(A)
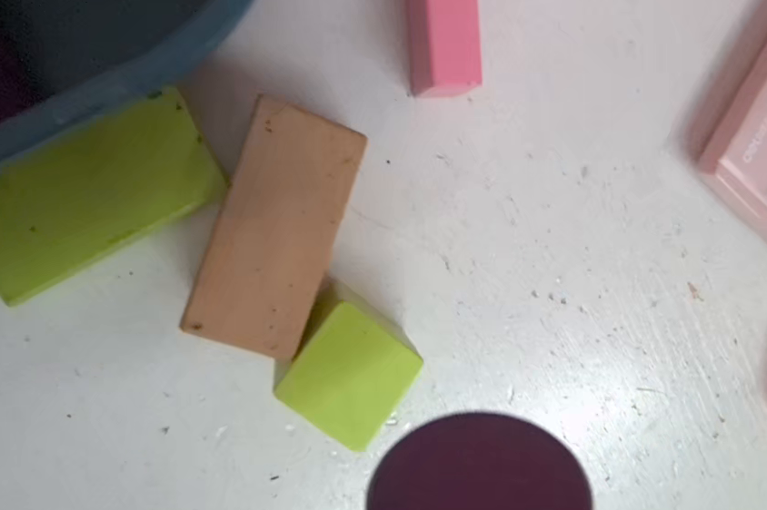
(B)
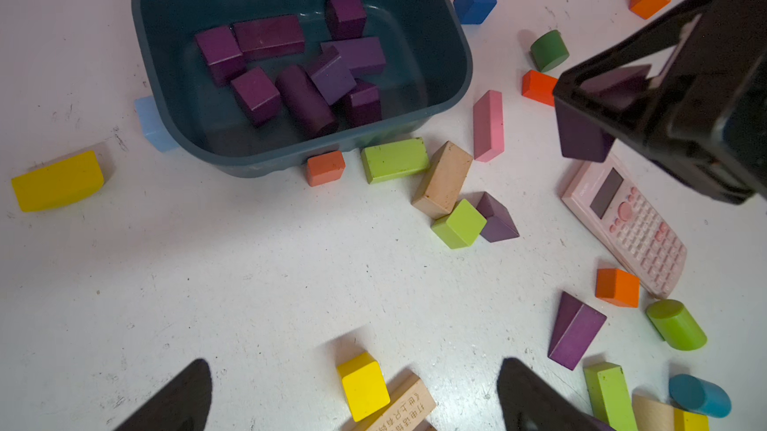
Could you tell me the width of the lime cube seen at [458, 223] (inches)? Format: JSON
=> {"value_in": 1.5}
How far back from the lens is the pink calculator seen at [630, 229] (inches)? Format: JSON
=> {"value_in": 12.2}
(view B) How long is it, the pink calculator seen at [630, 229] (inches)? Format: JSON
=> {"value_in": 6.0}
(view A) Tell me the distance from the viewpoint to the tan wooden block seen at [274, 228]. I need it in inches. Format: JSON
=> {"value_in": 6.0}
